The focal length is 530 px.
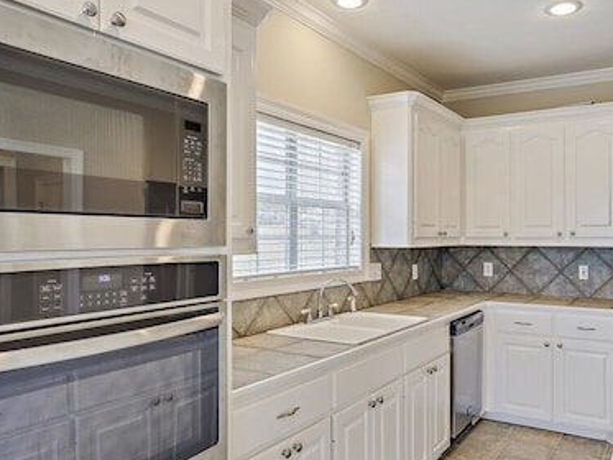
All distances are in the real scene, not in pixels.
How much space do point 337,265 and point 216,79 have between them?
1950 millimetres

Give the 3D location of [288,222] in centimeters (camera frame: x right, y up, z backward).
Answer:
(-9, 4, -291)

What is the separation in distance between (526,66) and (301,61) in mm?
1838

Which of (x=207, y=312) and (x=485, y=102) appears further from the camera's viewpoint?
(x=485, y=102)

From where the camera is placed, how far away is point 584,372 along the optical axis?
10.8 feet

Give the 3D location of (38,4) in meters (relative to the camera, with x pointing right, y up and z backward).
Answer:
(-0.50, 0.43, -1.11)

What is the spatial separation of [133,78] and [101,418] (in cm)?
75

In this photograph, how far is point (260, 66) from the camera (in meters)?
2.68

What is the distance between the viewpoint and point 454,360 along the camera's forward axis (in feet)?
10.4

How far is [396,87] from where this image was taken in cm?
386

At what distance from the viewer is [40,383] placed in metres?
1.08

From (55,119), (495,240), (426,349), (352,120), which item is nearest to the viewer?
(55,119)

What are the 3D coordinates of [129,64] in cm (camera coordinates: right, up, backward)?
(-39, 37, -126)

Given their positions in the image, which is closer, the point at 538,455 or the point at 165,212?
the point at 165,212

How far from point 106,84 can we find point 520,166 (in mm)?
3373

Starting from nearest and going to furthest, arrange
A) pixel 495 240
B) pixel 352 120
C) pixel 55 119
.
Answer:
pixel 55 119 → pixel 352 120 → pixel 495 240

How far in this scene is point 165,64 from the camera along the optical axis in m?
1.34

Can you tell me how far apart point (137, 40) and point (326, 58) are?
2.03 meters

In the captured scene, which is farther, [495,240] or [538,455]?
[495,240]

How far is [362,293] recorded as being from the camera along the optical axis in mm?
3444

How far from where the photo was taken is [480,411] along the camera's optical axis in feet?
11.9

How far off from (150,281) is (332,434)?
3.74 feet

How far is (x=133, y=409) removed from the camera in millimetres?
1246
